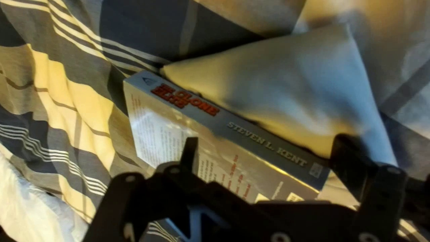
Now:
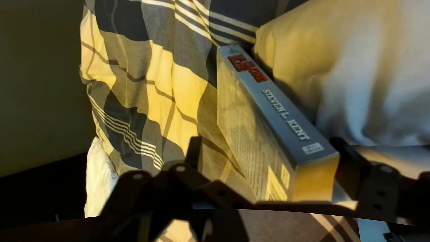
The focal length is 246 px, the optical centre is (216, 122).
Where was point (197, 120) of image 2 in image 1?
[110, 136]
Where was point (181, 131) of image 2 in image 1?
[94, 144]
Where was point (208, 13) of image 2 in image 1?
[99, 39]
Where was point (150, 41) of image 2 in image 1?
[28, 45]
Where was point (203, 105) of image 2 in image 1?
[112, 124]
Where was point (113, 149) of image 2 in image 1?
[12, 155]
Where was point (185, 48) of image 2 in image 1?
[78, 66]
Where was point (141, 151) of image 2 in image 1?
[50, 158]
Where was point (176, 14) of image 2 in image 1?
[55, 28]
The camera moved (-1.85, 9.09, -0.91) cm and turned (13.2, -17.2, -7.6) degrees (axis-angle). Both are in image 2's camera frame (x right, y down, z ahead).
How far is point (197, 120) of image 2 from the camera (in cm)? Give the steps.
Same point in image 1: (110, 136)
Lens distortion: small
Without the rotation = (110, 136) rotated by (-13.2, 17.2, 7.6) degrees = (183, 182)
Parallax in y = 182 − 120 = 62 px
Pixels from centre = 182 − 122 = 60 px
Depth = (focal length × move down − pixels from centre × move ahead) ÷ parallax = (246 × 9.09 − 60 × (-0.91)) ÷ 62 = (2236.14 − (-54.6)) ÷ 62 = 2290.74 ÷ 62 = 36.9 cm
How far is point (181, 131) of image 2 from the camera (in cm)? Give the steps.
Same point in image 1: (94, 144)
Lens distortion: small
Without the rotation = (94, 144) rotated by (-13.2, 17.2, 7.6) degrees = (168, 187)
Parallax in y = 187 − 131 = 56 px
Pixels from centre = 187 − 122 = 65 px
Depth = (focal length × move down − pixels from centre × move ahead) ÷ parallax = (246 × 9.09 − 65 × (-0.91)) ÷ 56 = (2236.14 − (-59.15)) ÷ 56 = 2295.29 ÷ 56 = 41.0 cm
